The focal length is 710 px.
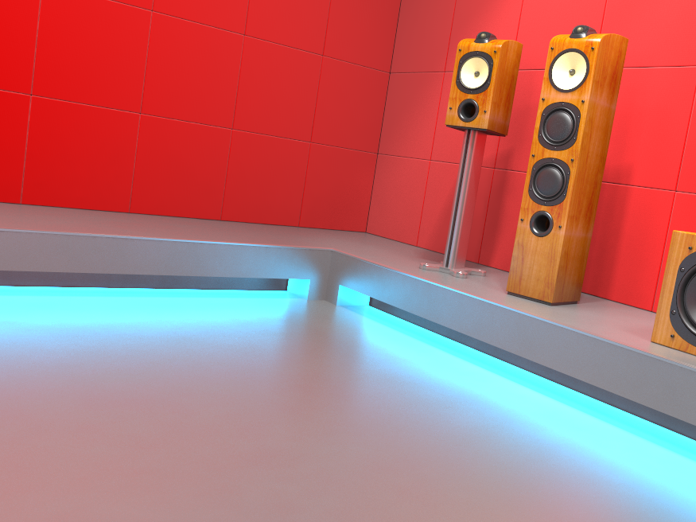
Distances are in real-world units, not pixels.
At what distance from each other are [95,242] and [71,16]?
1215mm

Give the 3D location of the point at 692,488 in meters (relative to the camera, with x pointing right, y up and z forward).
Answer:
(0.85, -0.56, 1.73)

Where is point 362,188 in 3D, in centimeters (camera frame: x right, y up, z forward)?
(9, 45, 438)

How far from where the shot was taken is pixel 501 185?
3.55m

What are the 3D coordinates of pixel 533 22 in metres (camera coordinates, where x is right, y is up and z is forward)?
(0.91, 1.17, 3.43)

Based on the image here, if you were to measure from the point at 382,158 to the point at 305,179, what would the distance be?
0.53 metres

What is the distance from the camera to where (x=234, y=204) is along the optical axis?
3.91m

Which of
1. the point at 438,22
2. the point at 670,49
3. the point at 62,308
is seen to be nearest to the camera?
the point at 62,308

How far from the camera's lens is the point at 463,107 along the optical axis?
3.02m

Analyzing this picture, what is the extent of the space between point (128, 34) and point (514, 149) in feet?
6.44

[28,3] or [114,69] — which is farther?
[114,69]

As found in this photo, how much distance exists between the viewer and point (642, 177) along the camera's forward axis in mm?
2919

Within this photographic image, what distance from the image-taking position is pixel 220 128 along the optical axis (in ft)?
12.4

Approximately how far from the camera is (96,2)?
3.30 meters

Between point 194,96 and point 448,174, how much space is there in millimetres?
1414

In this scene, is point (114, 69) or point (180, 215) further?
point (180, 215)

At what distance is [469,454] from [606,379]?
2.10 feet

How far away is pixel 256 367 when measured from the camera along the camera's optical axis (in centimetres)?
220

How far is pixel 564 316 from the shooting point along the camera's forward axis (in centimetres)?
245

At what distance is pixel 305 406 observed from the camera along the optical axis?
6.29ft

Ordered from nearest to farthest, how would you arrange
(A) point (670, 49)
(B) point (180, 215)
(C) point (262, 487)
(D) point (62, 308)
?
1. (C) point (262, 487)
2. (D) point (62, 308)
3. (A) point (670, 49)
4. (B) point (180, 215)

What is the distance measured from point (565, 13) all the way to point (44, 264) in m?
2.53

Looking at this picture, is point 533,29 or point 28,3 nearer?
point 28,3
